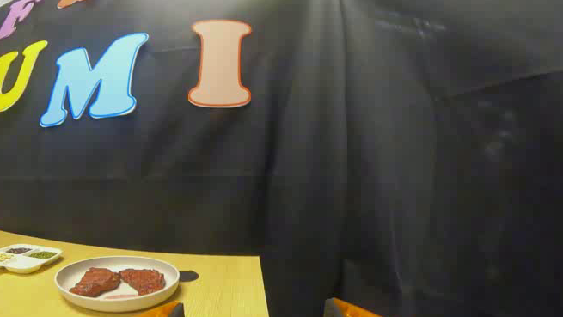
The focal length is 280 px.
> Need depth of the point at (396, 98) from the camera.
62.1 centimeters
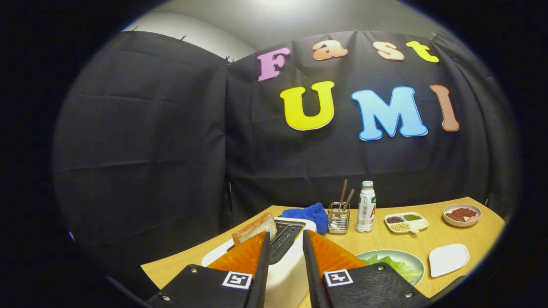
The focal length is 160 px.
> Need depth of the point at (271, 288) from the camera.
10.5 centimeters
